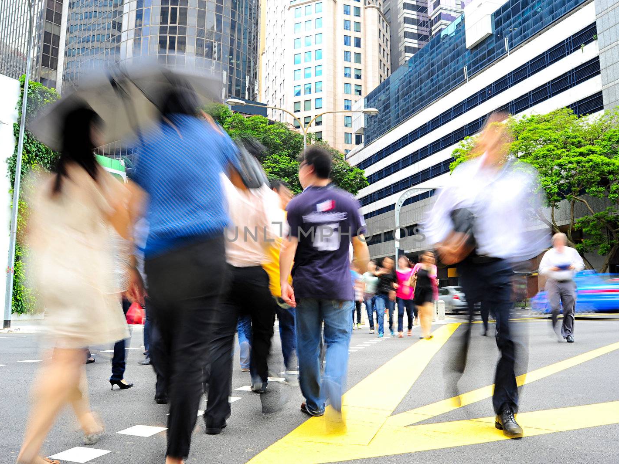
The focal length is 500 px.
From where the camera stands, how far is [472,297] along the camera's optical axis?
130 inches

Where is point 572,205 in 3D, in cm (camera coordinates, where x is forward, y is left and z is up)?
(3084, -1634, 165)

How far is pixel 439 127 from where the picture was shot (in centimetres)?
5019

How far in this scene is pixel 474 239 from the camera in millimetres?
3196

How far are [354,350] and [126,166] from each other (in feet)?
20.7

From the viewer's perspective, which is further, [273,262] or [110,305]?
[273,262]

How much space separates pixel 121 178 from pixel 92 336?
99 cm

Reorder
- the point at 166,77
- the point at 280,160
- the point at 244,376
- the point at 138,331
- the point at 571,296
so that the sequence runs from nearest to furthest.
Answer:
1. the point at 166,77
2. the point at 244,376
3. the point at 571,296
4. the point at 138,331
5. the point at 280,160

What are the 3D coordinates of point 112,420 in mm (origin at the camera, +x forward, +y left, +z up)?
(3577, 1383, -1328)

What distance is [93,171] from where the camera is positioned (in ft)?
8.42

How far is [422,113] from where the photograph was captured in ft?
176

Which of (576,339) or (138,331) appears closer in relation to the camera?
(576,339)

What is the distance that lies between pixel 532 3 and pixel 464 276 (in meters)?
46.4

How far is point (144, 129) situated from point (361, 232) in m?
1.75

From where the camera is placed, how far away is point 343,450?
2804mm

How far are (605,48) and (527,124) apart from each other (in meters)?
7.27

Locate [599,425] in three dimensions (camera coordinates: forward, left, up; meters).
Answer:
(3.16, -1.85, -1.24)

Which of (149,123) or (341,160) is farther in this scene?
(341,160)

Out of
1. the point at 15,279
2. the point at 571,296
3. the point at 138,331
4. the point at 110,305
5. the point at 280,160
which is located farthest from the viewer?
the point at 280,160

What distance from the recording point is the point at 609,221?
30294 mm

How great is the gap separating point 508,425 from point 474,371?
246 centimetres

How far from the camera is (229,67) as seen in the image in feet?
217

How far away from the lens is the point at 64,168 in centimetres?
254
